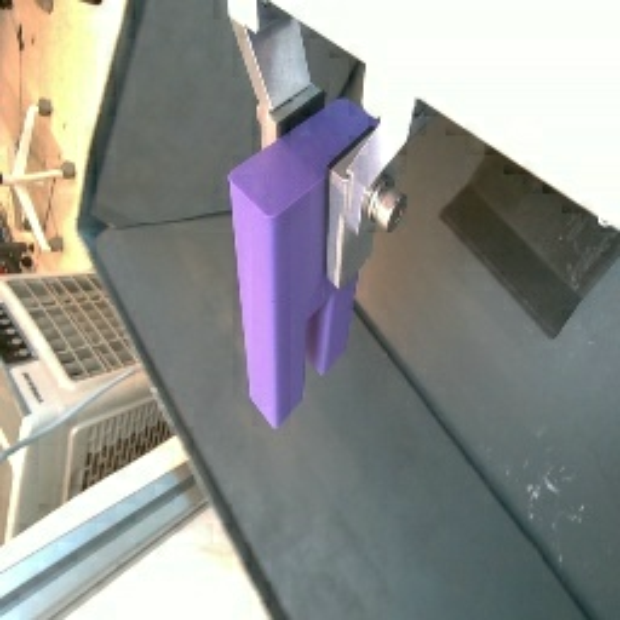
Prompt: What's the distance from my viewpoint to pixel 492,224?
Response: 33.1 cm

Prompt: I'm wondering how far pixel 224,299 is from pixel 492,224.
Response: 28.0 cm

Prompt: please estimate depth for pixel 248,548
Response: 35.0 cm

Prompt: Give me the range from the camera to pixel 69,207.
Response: 209.4 cm

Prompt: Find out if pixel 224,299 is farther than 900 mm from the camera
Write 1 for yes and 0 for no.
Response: 0

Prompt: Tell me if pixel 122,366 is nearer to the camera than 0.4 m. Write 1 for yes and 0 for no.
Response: 0

